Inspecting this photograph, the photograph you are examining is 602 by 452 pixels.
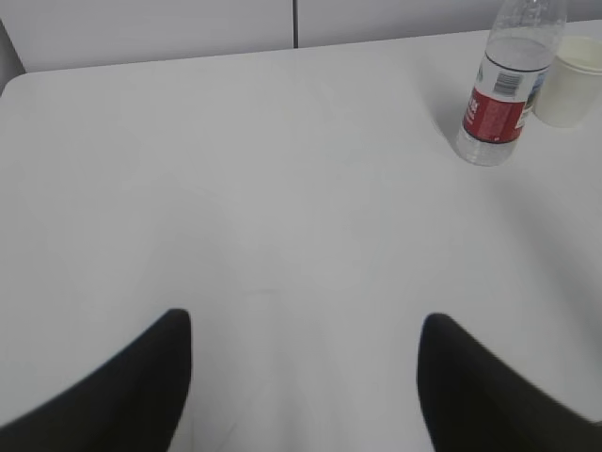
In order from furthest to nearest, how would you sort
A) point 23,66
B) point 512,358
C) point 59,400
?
point 23,66 → point 512,358 → point 59,400

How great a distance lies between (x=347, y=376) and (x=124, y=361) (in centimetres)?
25.5

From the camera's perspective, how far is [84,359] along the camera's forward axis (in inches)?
13.32

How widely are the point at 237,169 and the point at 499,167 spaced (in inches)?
10.27

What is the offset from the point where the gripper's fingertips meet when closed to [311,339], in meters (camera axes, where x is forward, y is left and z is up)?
(0.221, -0.004, -0.061)

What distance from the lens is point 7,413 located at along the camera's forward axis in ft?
1.026

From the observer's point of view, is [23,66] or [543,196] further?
[23,66]

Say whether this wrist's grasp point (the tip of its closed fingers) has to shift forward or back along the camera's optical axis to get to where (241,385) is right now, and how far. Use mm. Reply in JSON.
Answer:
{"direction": "forward", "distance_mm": 200}

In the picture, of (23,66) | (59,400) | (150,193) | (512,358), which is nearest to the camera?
(59,400)

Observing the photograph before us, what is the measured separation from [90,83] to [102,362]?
1.289ft

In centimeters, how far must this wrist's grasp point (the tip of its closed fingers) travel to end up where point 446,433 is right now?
3.8

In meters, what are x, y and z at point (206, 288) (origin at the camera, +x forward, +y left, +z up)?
(0.374, 0.079, -0.061)

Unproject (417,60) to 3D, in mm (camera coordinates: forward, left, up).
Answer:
(608, -148, 200)

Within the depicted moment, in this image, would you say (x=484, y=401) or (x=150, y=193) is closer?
(x=484, y=401)

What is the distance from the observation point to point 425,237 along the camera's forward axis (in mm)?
402

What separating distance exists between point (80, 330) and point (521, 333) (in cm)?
32.8

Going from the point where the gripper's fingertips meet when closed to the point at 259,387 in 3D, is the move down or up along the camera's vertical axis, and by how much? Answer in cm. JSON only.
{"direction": "down", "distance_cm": 8.7}

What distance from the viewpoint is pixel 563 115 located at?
0.497 m

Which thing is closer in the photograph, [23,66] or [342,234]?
[342,234]

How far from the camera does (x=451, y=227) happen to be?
0.408 meters

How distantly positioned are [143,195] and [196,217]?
6.4 centimetres

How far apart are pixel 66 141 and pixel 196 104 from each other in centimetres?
14.8

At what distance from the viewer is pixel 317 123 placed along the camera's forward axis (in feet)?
1.704

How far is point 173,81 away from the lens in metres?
0.589

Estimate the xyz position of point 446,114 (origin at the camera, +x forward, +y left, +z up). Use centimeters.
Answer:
(52.4, -16.1, 11.1)

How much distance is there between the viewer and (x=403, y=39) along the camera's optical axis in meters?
0.642

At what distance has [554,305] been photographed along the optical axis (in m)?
0.352
